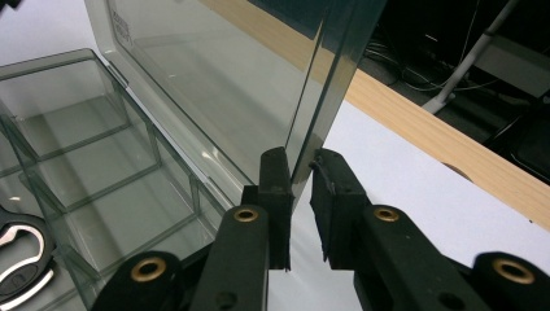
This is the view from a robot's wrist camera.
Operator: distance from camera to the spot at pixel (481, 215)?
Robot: 20.6 centimeters
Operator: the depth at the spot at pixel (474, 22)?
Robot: 131.5 centimeters
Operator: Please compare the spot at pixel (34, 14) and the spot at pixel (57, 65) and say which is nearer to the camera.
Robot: the spot at pixel (57, 65)
